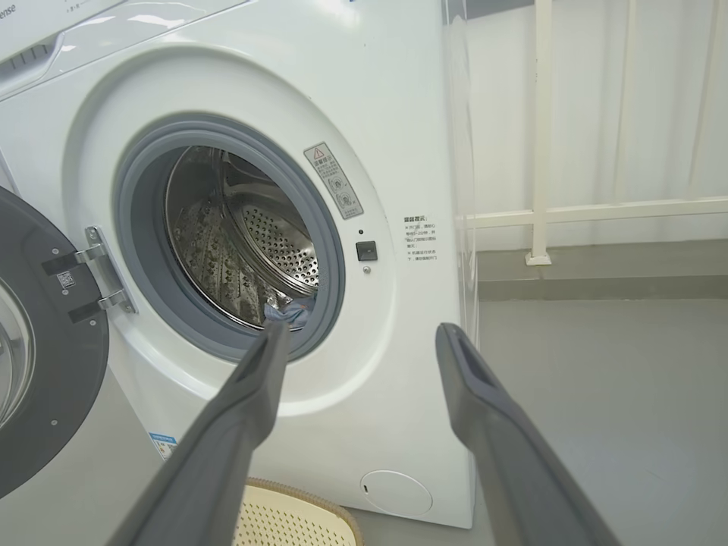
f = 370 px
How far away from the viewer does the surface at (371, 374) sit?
It's about 44.3 cm away.

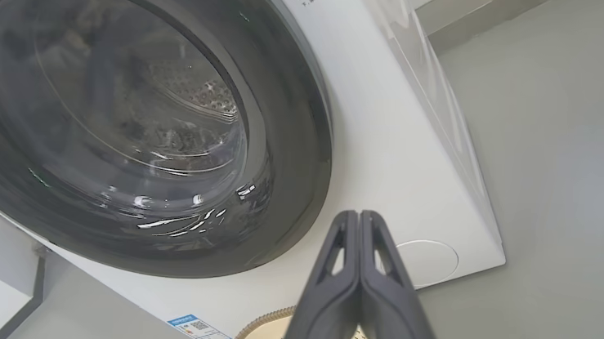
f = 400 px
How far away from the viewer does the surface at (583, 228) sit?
It's about 48.2 cm away.

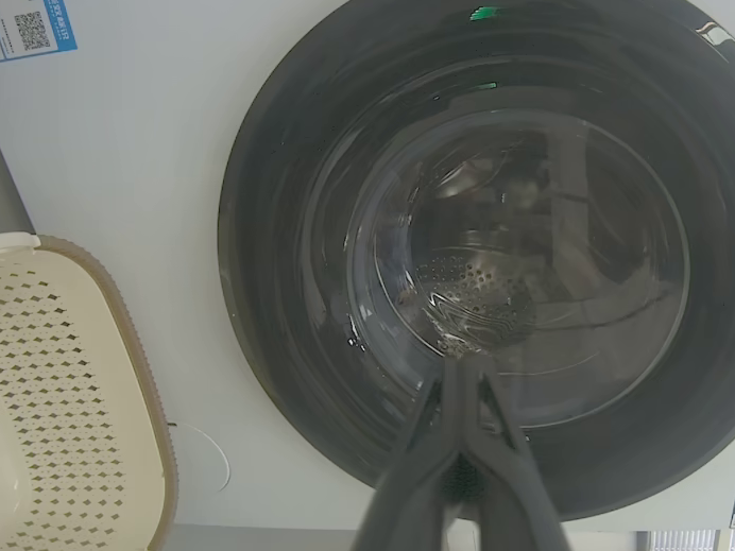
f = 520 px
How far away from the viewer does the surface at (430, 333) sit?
It's about 48.5 cm away.

